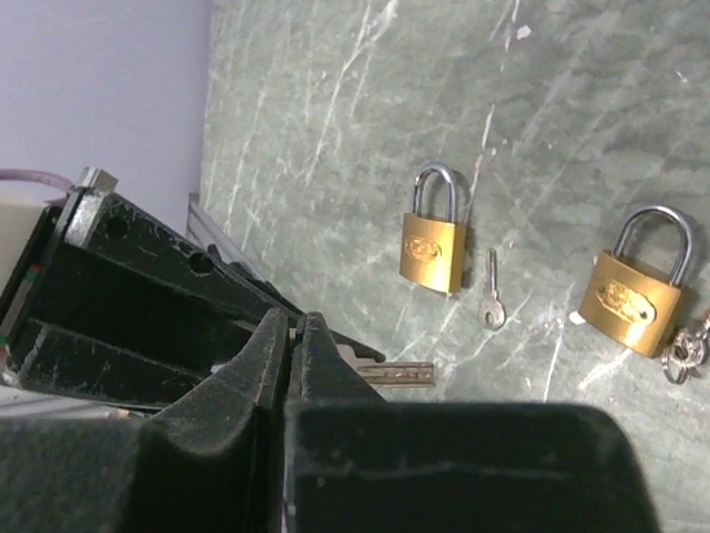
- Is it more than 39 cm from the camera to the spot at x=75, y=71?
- Yes
